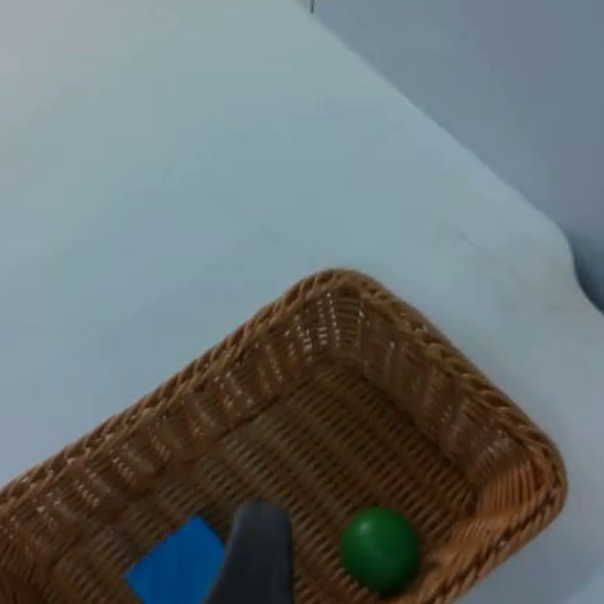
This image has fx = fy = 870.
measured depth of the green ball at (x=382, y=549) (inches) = 18
